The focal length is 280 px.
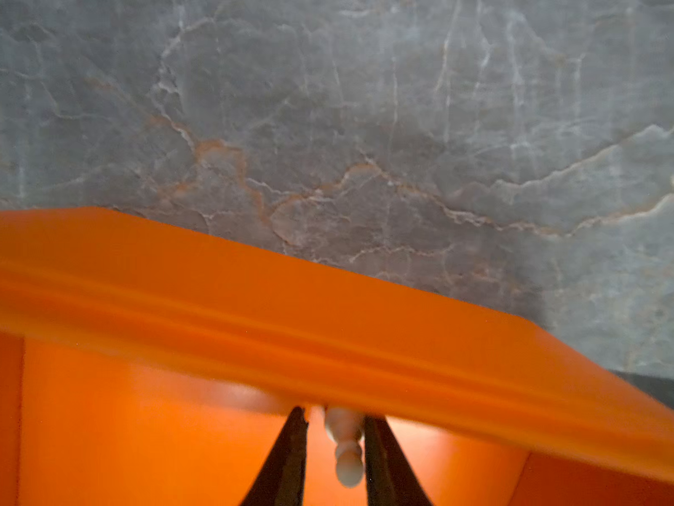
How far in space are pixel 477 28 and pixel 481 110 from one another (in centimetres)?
2.1

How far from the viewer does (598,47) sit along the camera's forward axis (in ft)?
0.275

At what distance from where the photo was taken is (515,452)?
10.3cm

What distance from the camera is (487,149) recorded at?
0.089m

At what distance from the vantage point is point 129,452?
0.337 feet

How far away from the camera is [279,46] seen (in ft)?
0.273

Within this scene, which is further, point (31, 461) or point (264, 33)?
point (31, 461)

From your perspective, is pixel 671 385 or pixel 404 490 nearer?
pixel 404 490

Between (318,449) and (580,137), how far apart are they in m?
0.131

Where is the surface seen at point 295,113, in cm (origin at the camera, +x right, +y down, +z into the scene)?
(-1.3, -4.0, 8.6)

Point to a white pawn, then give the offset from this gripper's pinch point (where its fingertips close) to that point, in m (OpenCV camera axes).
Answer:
(343, 442), offset (0.003, 0.001, -0.008)

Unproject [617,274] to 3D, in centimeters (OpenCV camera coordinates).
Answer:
(9.5, 0.7, 9.6)

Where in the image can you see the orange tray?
(241,315)

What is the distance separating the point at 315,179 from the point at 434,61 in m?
0.048

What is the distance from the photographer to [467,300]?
0.097 m

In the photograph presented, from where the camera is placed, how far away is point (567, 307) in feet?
0.321

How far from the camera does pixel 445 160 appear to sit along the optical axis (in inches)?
3.51

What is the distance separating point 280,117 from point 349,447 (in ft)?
0.311

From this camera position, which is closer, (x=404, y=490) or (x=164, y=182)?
(x=404, y=490)
